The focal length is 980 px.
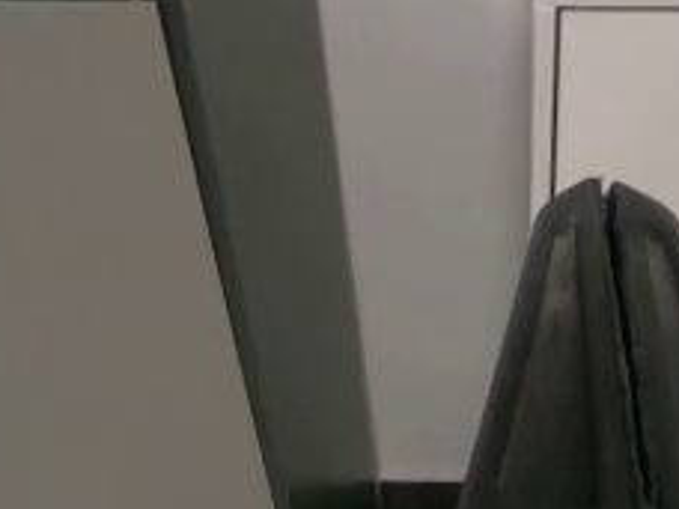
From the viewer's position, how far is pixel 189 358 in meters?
0.620

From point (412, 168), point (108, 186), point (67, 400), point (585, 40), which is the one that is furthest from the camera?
point (412, 168)

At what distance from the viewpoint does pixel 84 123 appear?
1.721 ft

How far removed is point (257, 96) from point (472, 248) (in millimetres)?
335

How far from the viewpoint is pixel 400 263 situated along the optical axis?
89.9 cm

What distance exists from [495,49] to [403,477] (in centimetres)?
51.7

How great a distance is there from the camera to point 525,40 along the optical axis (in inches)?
29.45

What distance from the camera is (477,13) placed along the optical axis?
741 millimetres

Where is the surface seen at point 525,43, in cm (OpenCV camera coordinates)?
(14.2, -16.3, 75.0)

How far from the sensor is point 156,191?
54.3cm

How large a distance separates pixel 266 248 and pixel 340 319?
0.251m

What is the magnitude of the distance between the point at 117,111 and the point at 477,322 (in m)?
0.494

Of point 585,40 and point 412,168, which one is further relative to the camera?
point 412,168

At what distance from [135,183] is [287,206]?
0.499 ft

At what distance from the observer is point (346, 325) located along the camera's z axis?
899mm

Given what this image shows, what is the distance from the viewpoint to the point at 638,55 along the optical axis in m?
0.445

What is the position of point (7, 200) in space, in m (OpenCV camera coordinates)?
(-0.171, -0.029, 0.567)

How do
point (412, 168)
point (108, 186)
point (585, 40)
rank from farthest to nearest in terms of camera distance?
point (412, 168)
point (108, 186)
point (585, 40)

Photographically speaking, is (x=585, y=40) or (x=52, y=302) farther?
(x=52, y=302)

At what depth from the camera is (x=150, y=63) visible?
49.4 cm

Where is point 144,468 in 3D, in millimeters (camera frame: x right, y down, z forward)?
(-126, 143, 700)

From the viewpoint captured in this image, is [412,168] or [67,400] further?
[412,168]

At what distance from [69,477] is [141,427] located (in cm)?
8.4
